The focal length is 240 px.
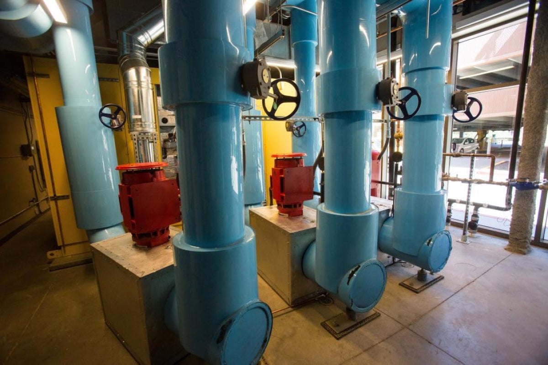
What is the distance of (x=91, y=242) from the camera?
2.68m

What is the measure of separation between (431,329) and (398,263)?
3.36ft

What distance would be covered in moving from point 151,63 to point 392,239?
4269mm

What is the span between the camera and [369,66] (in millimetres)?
1313

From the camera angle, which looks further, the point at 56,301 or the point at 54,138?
the point at 54,138

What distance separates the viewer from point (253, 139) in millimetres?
3154

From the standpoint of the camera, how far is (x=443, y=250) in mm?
2029

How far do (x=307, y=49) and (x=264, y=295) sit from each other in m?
2.57

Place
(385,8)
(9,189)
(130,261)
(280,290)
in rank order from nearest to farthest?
1. (130,261)
2. (385,8)
3. (280,290)
4. (9,189)

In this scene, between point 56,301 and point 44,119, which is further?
point 44,119

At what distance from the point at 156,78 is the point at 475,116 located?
3638mm

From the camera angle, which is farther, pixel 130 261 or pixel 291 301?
pixel 291 301

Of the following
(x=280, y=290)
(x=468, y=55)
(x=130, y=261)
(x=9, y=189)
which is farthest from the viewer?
(x=9, y=189)

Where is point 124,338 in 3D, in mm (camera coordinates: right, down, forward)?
(-1021, 1064, 1669)

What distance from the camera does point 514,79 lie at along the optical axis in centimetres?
314

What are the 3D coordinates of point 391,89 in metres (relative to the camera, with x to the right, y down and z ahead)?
(0.61, -0.48, 1.27)

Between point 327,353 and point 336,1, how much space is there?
6.87 ft

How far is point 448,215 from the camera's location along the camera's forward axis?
11.4ft

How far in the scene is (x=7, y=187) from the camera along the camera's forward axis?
13.7 feet

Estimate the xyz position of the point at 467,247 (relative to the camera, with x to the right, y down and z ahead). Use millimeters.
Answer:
(2398, 805, 3025)

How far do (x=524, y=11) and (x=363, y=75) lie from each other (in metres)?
2.89

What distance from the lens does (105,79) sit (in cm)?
309

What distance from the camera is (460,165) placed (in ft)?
39.7
